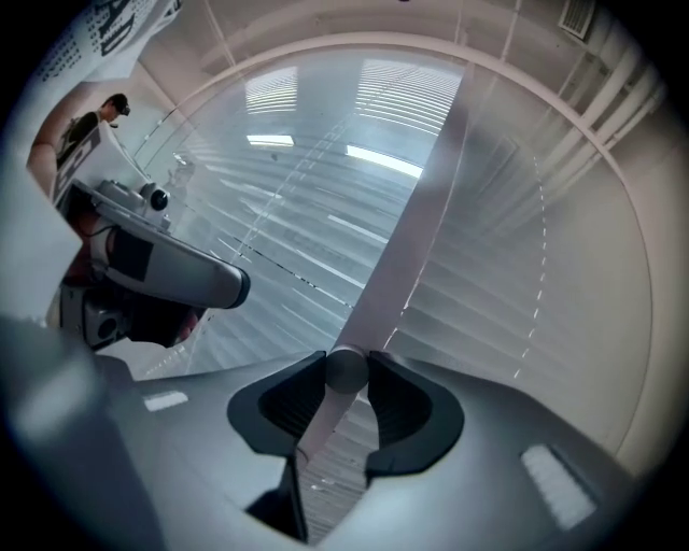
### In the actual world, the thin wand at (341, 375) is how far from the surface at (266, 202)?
0.239 metres.

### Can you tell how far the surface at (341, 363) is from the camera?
0.106 metres.

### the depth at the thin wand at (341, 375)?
0.104 metres.

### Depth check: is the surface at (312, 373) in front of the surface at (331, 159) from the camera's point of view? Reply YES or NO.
YES.

